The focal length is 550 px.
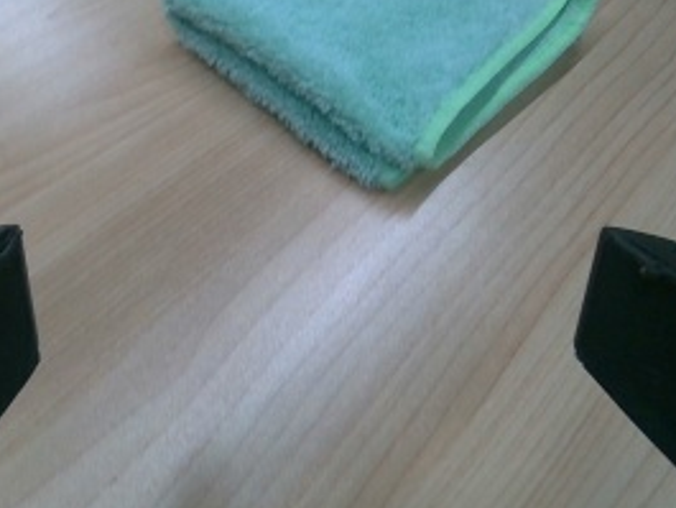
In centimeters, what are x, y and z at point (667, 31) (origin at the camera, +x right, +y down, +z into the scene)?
(13.4, -9.2, 24.4)

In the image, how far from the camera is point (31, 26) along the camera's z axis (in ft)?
0.75

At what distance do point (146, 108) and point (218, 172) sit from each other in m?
0.04

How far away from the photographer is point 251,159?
20.0 cm

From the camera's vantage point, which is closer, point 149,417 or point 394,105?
point 149,417

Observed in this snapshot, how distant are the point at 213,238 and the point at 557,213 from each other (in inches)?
4.57

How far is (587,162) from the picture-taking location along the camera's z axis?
208 mm

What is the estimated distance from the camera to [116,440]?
14.9 cm

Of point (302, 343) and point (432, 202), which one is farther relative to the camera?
point (432, 202)

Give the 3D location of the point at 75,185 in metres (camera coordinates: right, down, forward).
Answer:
(-0.095, -0.025, 0.189)

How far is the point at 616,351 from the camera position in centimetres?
8.3

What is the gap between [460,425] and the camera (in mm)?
159

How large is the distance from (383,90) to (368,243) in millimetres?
53

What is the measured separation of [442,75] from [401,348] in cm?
9.5

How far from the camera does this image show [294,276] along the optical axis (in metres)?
0.18

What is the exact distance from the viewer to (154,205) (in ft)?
0.61

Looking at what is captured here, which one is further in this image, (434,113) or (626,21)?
(626,21)
